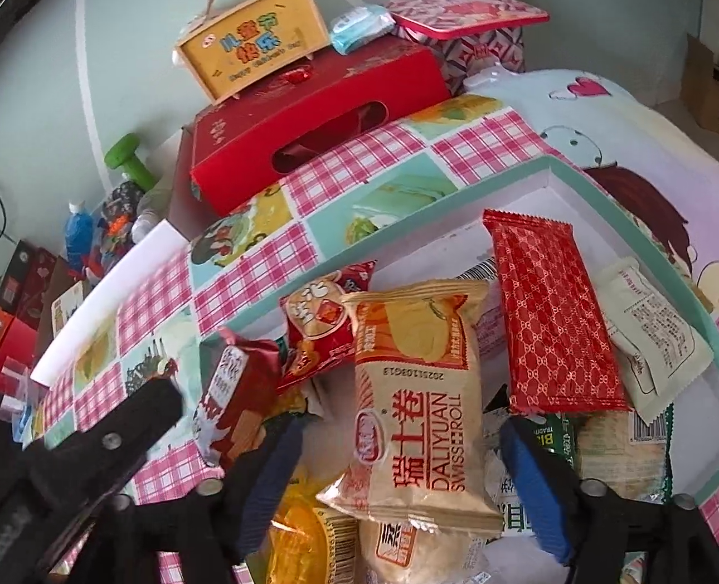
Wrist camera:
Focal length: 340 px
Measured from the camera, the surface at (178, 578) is 17.4 cm away.
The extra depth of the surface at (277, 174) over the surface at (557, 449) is 28.5 cm.
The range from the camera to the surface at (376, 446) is 10.2 cm.
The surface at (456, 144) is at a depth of 26.6 cm.
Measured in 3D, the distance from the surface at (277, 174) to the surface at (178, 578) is 43.1 cm.
